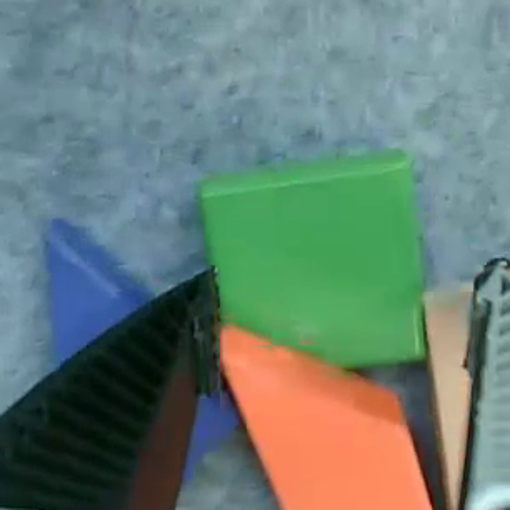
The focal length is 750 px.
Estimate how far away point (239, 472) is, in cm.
14.1
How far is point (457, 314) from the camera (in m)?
0.124
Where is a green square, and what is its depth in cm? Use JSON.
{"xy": [315, 242], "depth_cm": 12.2}
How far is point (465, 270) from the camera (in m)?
0.132
